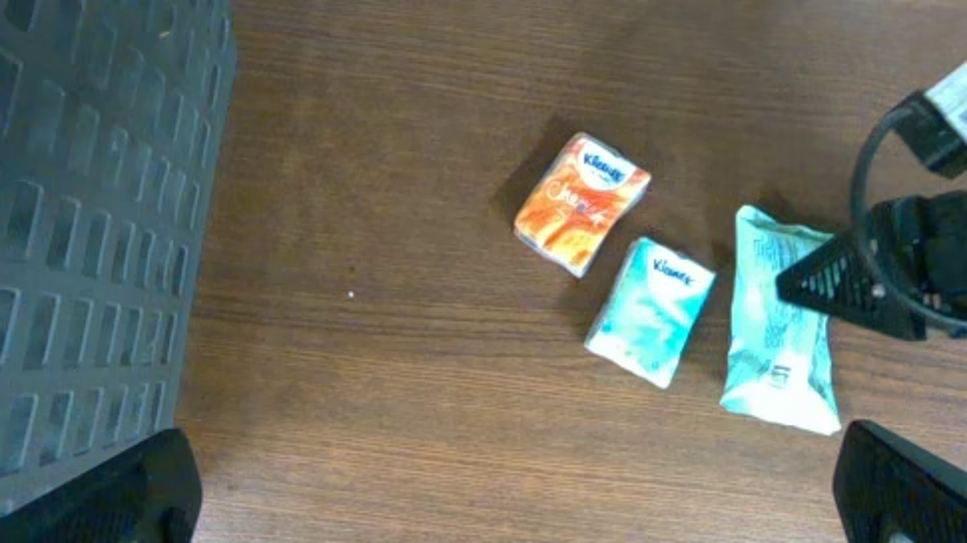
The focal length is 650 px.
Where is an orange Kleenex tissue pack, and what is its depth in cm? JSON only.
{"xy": [589, 190], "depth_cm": 39.8}
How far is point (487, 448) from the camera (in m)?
0.39
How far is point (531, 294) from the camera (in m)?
0.41
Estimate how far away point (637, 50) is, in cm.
44.6
